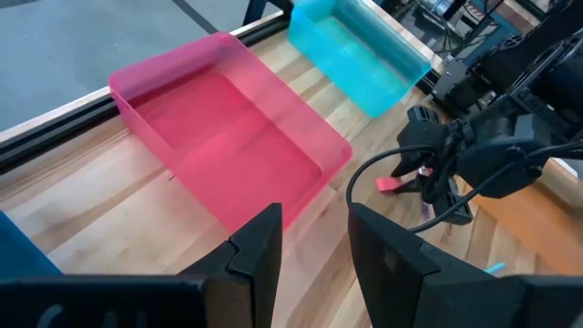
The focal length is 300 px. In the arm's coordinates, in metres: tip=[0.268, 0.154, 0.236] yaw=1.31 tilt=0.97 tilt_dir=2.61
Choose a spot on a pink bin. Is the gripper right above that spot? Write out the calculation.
Pink bin: at (251, 149)
Where the gripper would land: (219, 306)
Gap right in the picture ≈ 0.019 m
Gap up in the picture ≈ 0.202 m
Picture right, in the arm's axes = (cos(yaw), sin(yaw)) = (cos(1.31), sin(1.31)) = (0.258, 0.966)
Picture up, in the arm's axes = (-sin(yaw), cos(yaw)) = (-0.966, 0.258)
Move = gap right × picture right + gap up × picture up = 0.019 × (0.258, 0.966) + 0.202 × (-0.966, 0.258) = (-0.190, 0.070) m
Goal = tip + move = (0.268, 0.154) + (-0.190, 0.070) = (0.078, 0.224) m
Distance to move = √((-0.190)² + 0.070²) = 0.202 m
Lined up (within 0.02 m)? 0.202 ≥ 0.02, so no
